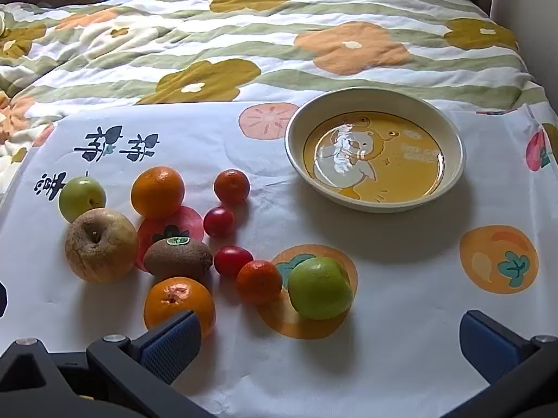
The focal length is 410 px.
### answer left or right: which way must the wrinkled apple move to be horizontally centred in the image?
Right

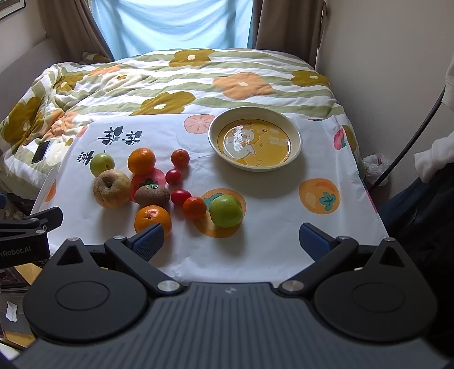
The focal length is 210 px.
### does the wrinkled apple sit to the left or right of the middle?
Left

